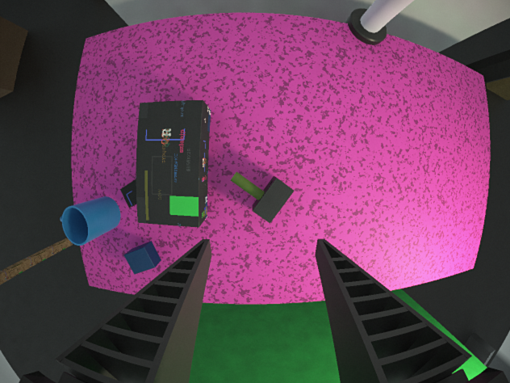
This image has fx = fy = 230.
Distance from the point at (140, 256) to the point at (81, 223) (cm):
13.8
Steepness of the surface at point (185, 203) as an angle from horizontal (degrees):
0
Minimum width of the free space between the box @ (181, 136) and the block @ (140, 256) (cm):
5.8
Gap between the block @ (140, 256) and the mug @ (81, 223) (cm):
5.6
